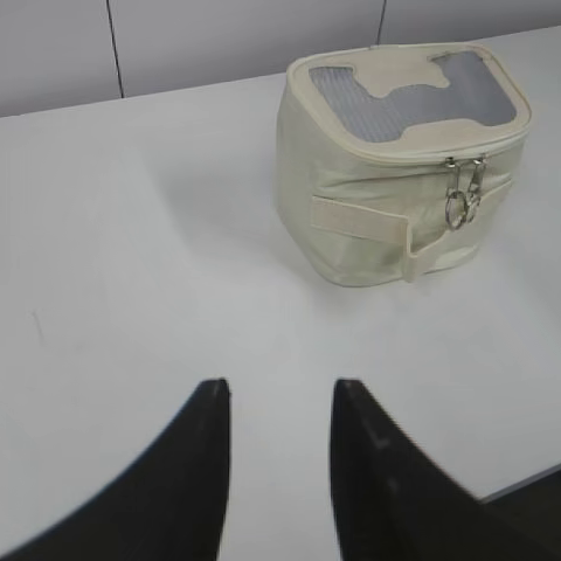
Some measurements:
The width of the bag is 19 cm.
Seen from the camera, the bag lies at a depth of 39 cm.
